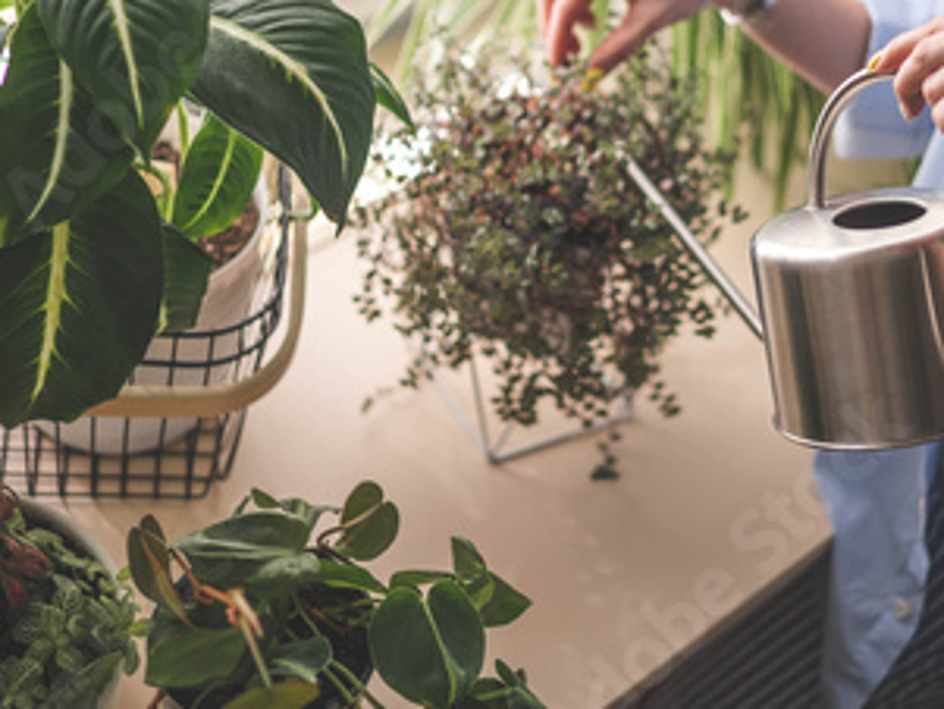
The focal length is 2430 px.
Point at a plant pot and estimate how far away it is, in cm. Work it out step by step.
Position in the image: (189, 346)
Endpoints: (108, 453), (277, 224)
Apparent span = sqrt((277 - 108)^2 + (453 - 224)^2) = 285 px
Real span: about 16.9 cm
Distance = focal length * real span / apparent span = 2430 * 16.9 / 285 = 144.1 cm
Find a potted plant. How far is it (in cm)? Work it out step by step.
Position in the image: (544, 233)
Endpoints: (478, 54), (616, 472)
Apparent span = sqrt((616 - 478)^2 + (472 - 54)^2) = 440 px
Real span: about 26.8 cm
Distance = focal length * real span / apparent span = 2430 * 26.8 / 440 = 148.0 cm
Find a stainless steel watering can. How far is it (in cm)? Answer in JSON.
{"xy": [879, 305], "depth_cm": 123.5}
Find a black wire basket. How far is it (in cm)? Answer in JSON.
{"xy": [111, 434], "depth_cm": 147.7}
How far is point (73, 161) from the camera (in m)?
1.144
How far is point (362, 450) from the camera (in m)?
1.560
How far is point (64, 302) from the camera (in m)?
1.199
